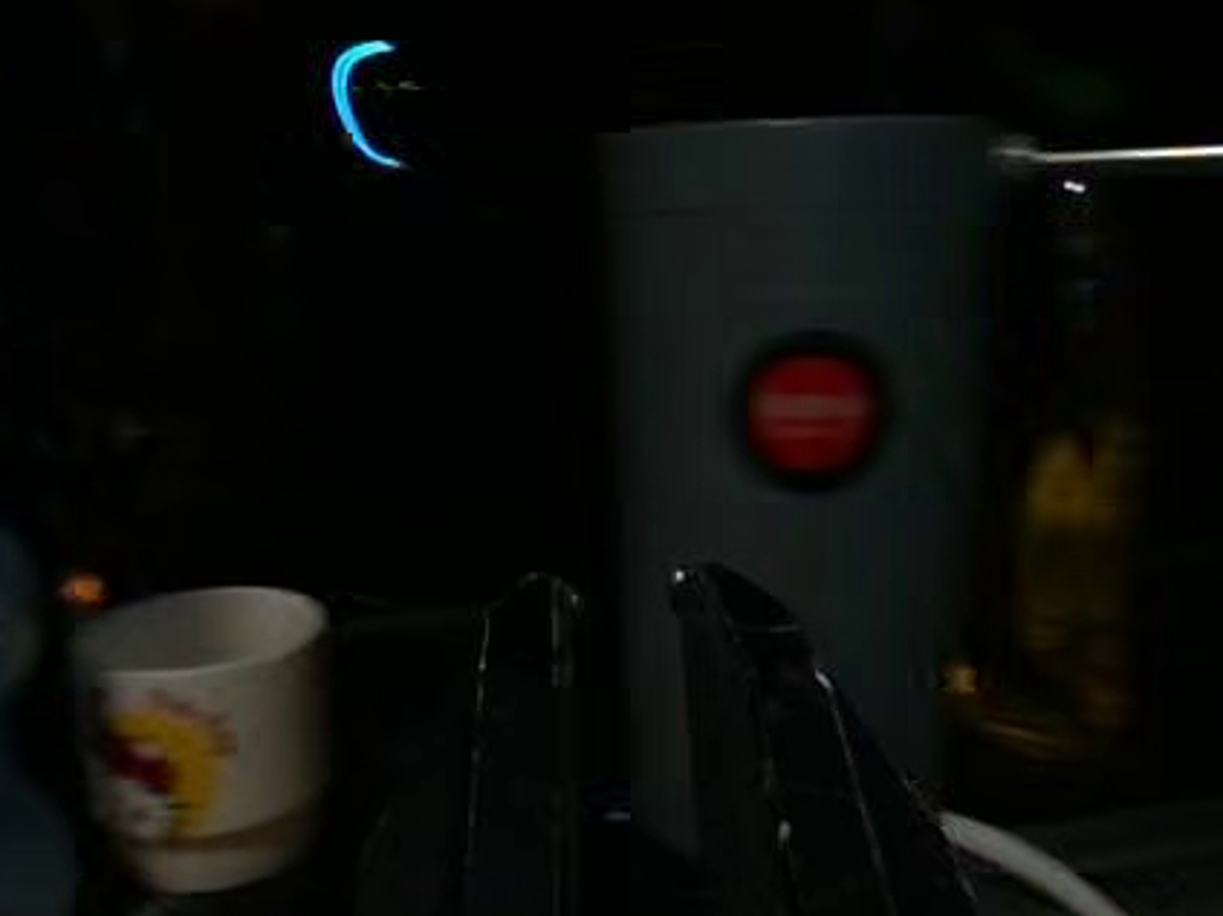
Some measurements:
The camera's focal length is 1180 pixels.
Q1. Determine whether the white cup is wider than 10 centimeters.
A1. No

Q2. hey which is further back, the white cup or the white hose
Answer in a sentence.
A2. The farther one is the white hose.

